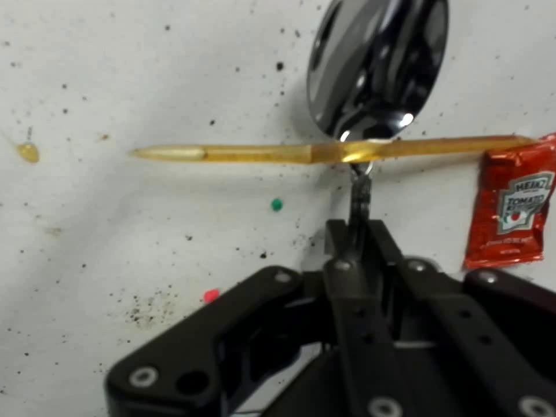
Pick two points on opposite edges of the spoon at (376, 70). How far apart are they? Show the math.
Actual span ≈ 4.1 cm
Opposite edges: (307, 70), (439, 70)
Span in the image = 439 − 307 = 132 px
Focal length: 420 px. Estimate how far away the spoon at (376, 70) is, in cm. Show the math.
Depth = focal length × actual span / span in the image = 420 × 4.1 / 132 = 13.0 cm
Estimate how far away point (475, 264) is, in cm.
21.2
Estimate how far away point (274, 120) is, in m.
0.153
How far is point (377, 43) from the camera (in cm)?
12.4
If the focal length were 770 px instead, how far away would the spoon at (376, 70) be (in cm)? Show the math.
Depth = focal length × actual span / span in the image = 770 × 4.1 / 132 = 23.9 cm
